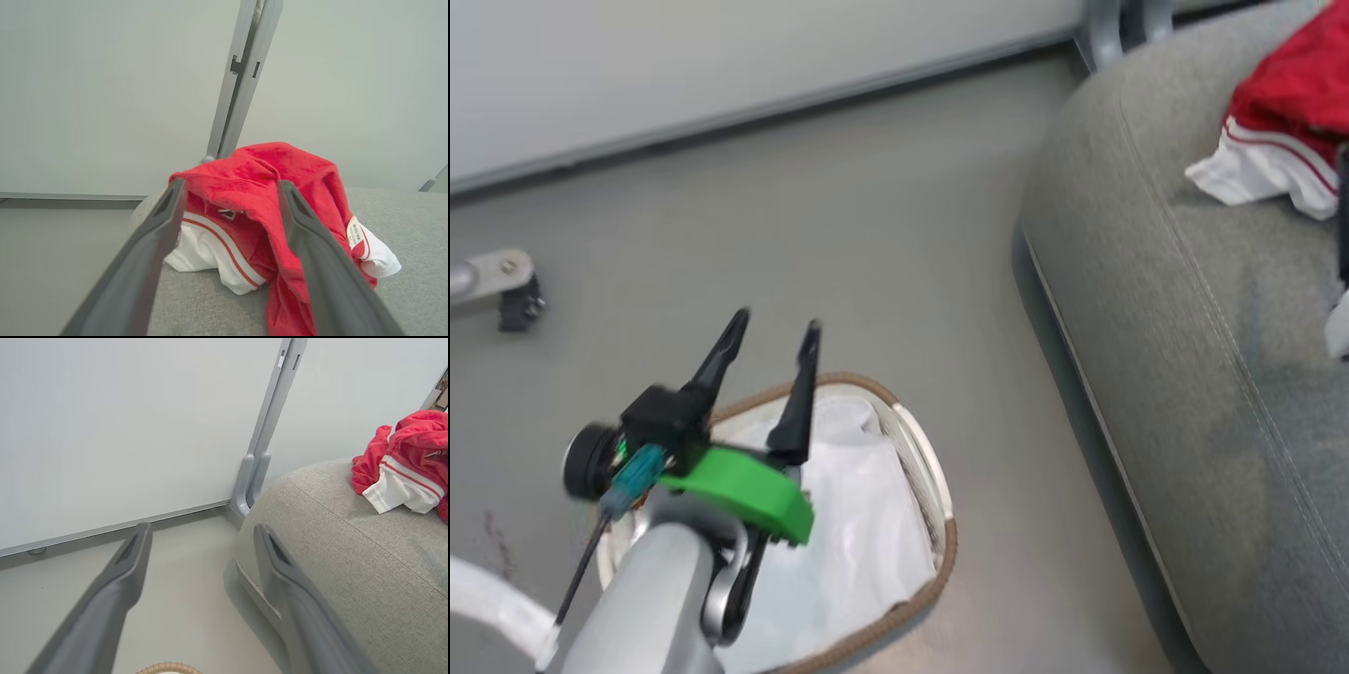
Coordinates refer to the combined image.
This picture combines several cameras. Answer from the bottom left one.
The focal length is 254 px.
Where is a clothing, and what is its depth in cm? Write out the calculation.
Pixel: (435, 458)
Opposite edges: (421, 513), (447, 413)
Size in the image = sqrt((447 - 421)**2 + (513 - 413)**2) = 103 px
Real size ~ 14.4 cm
Depth = focal length * real size / size in the image = 254 * 14.4 / 103 = 35.5 cm
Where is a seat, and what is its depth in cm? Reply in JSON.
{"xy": [382, 573], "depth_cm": 32.5}
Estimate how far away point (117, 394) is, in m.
0.453
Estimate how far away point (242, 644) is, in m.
0.535
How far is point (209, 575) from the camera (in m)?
0.662
